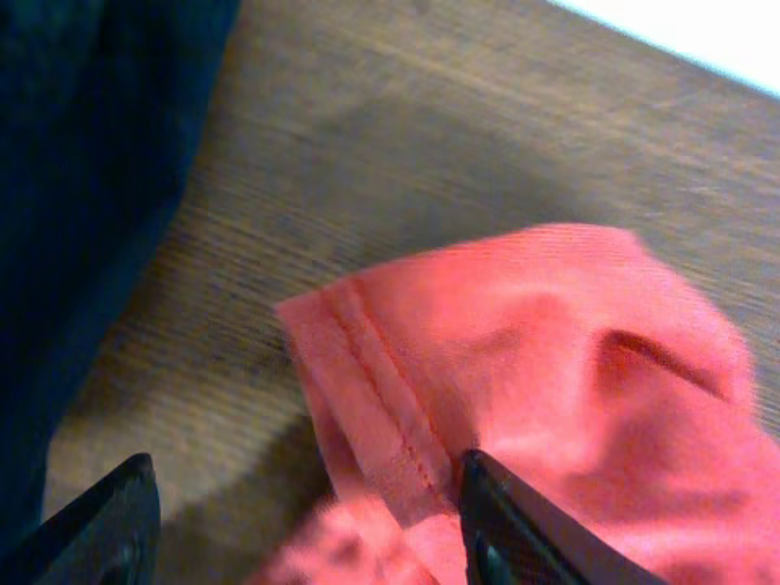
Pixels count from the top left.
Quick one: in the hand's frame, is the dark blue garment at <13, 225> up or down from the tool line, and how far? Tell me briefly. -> Should be 1.7 inches up.
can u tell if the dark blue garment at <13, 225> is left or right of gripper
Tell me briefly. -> Looks like left.
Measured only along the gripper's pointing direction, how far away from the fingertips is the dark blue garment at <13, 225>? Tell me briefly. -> Still 0.5 inches.
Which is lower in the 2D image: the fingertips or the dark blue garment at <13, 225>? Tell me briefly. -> In the 2D image, the fingertips appear lower than the dark blue garment at <13, 225>.
